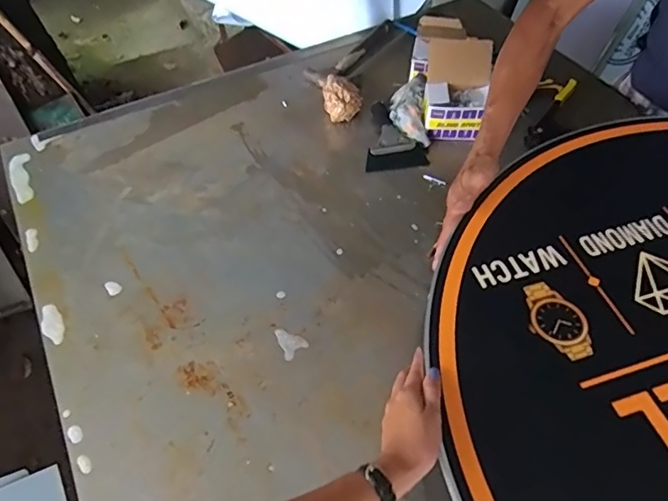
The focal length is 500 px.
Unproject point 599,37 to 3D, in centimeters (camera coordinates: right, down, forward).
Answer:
(101.0, -81.2, 191.9)

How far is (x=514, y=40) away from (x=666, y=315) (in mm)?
442

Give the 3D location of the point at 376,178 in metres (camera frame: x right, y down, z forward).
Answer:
(0.082, -0.139, 0.971)

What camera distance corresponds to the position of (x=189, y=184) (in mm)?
961

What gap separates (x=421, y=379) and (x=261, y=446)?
25.7cm

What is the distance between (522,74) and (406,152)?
278mm

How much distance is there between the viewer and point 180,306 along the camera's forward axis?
0.803m

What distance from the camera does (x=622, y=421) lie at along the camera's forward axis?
526mm

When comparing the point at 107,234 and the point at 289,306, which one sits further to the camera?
the point at 107,234

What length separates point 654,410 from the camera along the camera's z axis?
528 mm

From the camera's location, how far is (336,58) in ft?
3.866

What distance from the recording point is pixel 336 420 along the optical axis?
68.0 cm

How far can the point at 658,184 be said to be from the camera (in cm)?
72.3

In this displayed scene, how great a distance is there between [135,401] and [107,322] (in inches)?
5.85

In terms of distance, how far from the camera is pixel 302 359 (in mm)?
745

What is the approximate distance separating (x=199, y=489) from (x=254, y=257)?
36.6 centimetres

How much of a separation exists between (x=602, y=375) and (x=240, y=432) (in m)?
0.453

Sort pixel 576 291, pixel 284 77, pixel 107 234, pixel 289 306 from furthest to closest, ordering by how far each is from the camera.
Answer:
pixel 284 77 > pixel 107 234 > pixel 289 306 > pixel 576 291

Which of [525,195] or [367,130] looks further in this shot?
[367,130]

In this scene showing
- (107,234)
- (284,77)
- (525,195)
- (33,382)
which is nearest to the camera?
(525,195)

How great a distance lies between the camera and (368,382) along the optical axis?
0.708 m

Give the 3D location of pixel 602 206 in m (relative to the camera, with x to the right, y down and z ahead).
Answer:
(0.372, -0.060, 0.699)

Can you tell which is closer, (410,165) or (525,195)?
(525,195)
